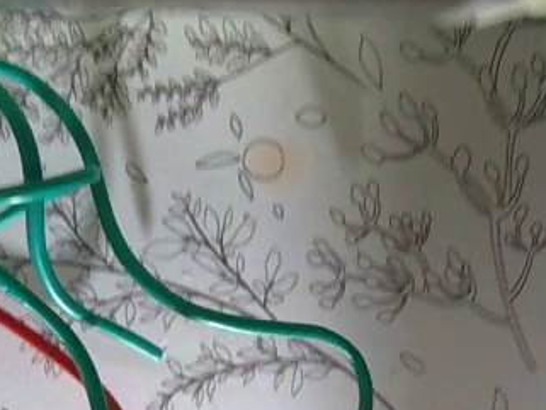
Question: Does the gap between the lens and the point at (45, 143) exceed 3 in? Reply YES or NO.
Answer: YES

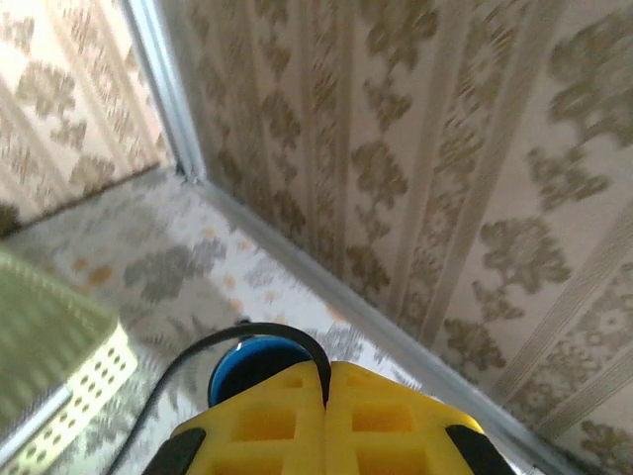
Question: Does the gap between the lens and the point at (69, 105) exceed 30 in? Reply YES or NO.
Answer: NO

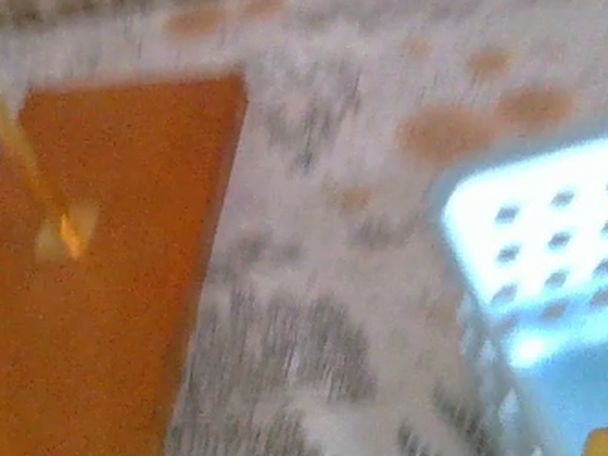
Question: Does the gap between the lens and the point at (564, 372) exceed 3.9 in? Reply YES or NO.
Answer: YES

